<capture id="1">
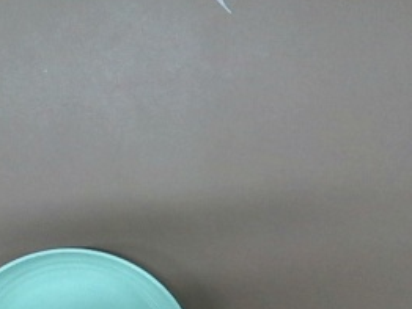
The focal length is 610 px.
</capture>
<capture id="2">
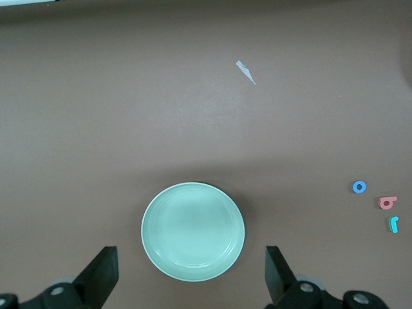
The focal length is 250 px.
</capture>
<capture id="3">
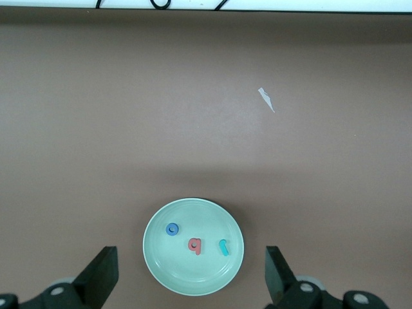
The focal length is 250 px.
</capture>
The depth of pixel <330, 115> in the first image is 19.6 inches.
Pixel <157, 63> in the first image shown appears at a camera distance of 18.9 inches.
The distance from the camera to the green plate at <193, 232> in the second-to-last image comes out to 19.6 inches.
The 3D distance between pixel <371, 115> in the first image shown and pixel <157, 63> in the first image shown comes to 6.9 inches.
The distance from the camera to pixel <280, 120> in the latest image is 19.0 inches.
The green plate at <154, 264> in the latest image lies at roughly 19.7 inches from the camera.
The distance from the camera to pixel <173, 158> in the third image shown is 19.7 inches.
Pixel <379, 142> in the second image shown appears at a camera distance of 18.7 inches.
